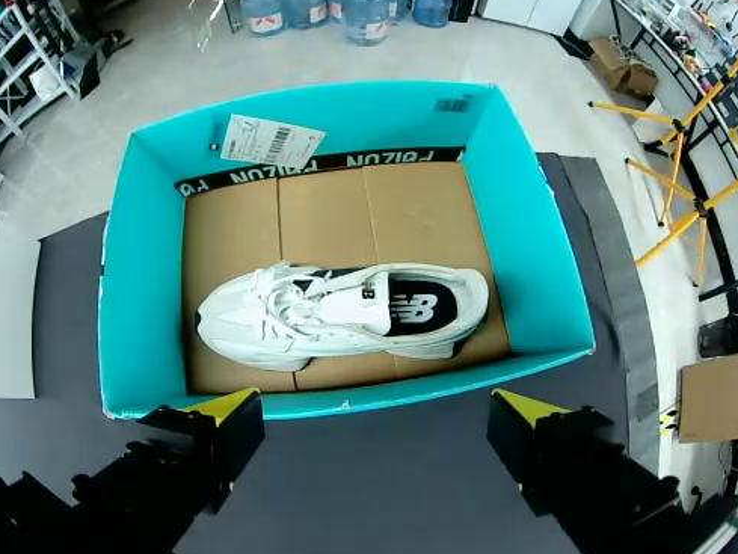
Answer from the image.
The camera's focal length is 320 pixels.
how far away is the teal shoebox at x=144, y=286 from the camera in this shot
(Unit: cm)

around 26.8 centimeters

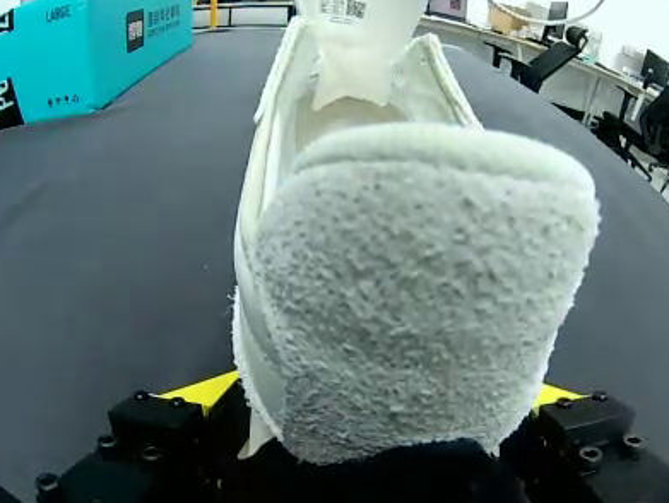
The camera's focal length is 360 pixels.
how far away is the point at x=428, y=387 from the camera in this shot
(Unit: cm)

around 5.7 centimeters

